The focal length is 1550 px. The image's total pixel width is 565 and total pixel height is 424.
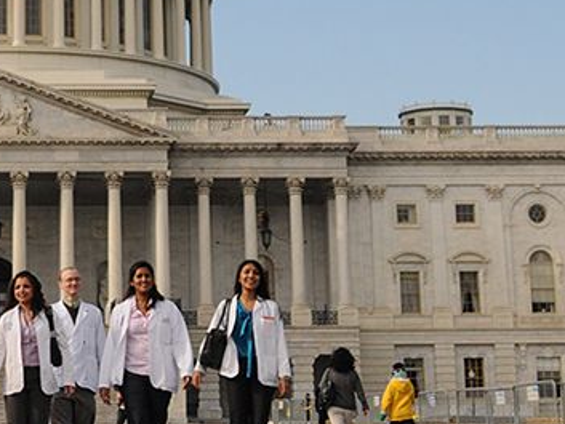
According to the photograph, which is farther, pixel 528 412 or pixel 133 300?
pixel 528 412

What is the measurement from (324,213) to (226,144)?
660cm

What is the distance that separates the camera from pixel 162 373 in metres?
14.6

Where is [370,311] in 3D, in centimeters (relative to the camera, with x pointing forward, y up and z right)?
(6335, -398, 347)

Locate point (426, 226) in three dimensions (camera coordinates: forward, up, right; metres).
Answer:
(64.31, -0.58, 5.75)

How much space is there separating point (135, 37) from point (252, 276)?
60.3 metres

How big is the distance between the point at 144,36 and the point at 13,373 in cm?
6239

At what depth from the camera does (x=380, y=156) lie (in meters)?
64.0

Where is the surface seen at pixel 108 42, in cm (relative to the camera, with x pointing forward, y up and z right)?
(7335, 810, -826)

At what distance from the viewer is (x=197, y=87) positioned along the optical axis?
76.7 meters

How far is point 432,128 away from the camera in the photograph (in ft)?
215

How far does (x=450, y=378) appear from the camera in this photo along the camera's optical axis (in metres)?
63.3

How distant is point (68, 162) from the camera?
58.4 m

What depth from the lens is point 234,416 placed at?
1456cm

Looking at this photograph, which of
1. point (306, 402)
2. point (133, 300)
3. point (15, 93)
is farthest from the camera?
point (15, 93)

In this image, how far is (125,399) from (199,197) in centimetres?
4654

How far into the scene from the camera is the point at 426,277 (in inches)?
2525

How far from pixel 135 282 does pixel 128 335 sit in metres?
0.51

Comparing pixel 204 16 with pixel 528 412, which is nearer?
pixel 528 412

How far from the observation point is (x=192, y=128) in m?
61.4

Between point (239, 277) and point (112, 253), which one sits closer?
point (239, 277)

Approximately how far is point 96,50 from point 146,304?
58.3 meters

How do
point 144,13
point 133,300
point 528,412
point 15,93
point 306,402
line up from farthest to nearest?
point 144,13, point 15,93, point 306,402, point 528,412, point 133,300
